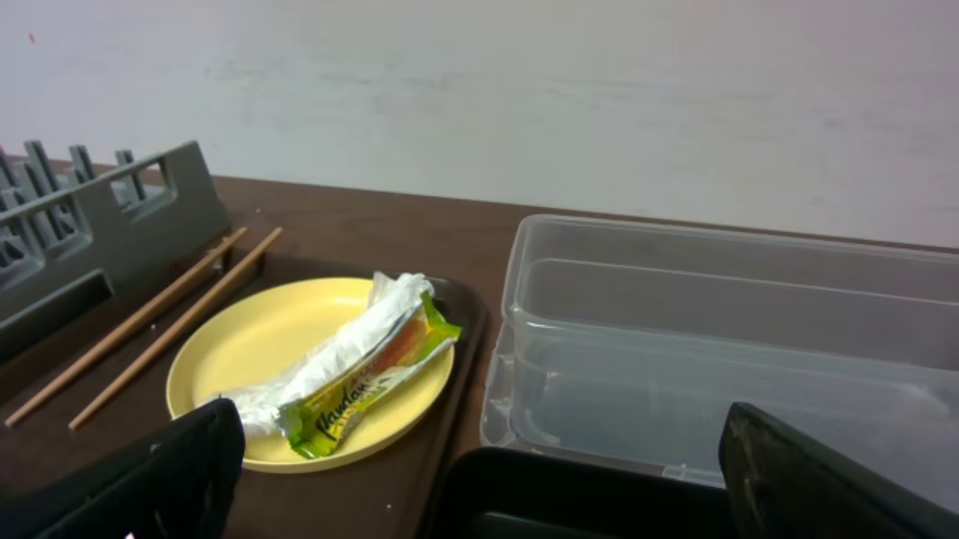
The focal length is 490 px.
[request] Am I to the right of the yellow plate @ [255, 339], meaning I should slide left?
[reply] Yes.
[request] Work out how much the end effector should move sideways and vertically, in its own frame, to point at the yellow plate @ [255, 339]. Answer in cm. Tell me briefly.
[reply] It's 16.7 cm to the left and 13.0 cm down.
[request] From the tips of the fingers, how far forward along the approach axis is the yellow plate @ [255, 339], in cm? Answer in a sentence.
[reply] Ignoring sideways offset, the yellow plate @ [255, 339] is ahead of the fingertips along the tool axis by 23.7 cm.
